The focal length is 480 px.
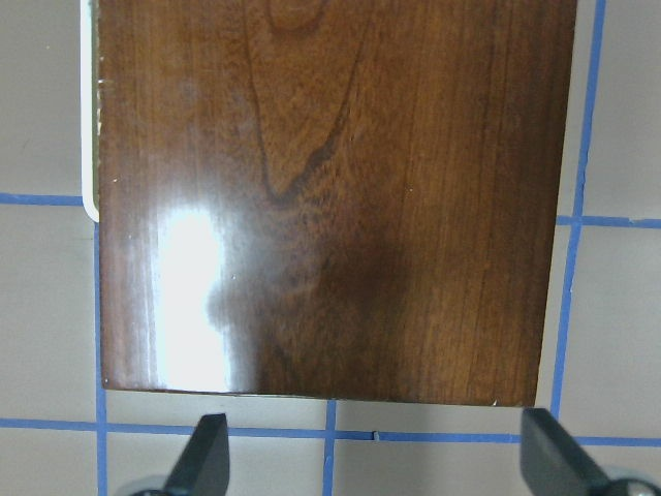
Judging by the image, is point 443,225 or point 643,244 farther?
point 643,244

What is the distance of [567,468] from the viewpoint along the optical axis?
11.6 centimetres

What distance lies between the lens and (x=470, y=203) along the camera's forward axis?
10.77 inches

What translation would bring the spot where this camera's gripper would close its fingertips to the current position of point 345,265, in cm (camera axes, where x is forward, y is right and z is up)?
(11.5, -0.6, 4.8)

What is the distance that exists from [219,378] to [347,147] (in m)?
0.15

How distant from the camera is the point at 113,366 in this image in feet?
0.91

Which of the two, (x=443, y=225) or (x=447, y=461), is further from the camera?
(x=447, y=461)

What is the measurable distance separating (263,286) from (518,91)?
0.18 meters

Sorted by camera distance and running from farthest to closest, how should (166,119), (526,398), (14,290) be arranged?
(14,290)
(526,398)
(166,119)

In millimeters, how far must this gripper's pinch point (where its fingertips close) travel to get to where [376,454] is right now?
398

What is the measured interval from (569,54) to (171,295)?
263 mm

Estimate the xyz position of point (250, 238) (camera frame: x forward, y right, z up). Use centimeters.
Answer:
(27.3, -4.8, 0.5)

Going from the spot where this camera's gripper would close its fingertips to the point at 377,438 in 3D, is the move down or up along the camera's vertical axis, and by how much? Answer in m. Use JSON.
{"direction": "down", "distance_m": 0.149}

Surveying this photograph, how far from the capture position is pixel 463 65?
266 mm

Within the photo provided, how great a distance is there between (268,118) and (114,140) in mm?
86

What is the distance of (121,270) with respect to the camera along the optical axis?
0.893ft

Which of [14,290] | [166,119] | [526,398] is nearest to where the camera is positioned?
[166,119]

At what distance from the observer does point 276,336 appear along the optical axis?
279 mm

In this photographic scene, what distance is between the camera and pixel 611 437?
1.729ft

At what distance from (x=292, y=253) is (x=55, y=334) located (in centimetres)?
35.6

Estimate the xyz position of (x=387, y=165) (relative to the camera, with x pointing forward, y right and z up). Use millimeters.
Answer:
(270, 30, 46)

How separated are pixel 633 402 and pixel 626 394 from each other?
0.52 inches

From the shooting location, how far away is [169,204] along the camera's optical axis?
26.9 cm

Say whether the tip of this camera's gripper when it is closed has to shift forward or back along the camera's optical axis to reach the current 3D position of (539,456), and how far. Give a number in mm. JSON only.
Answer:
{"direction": "back", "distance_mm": 28}

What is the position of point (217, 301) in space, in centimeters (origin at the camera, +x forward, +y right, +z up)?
(27.6, -6.8, -3.1)

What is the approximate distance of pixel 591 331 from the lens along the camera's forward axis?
0.51 metres

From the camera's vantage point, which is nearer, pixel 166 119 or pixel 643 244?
pixel 166 119
